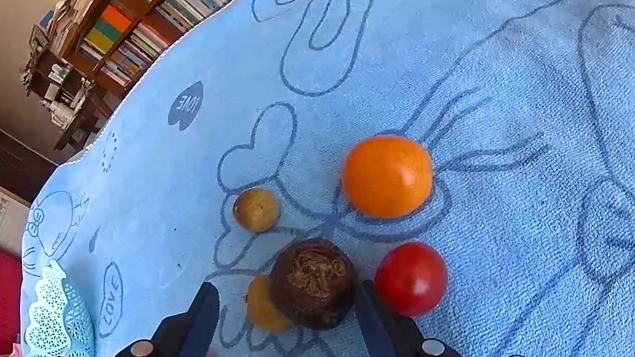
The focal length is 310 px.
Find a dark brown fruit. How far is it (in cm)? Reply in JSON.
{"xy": [313, 280], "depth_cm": 12.1}
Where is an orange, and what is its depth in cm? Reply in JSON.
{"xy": [385, 171], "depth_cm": 12.2}
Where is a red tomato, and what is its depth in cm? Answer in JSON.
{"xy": [410, 280], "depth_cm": 10.4}
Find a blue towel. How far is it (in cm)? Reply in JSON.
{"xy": [346, 24], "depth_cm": 21.5}
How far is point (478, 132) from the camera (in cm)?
12.7
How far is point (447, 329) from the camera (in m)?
0.104
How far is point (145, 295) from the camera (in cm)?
23.9
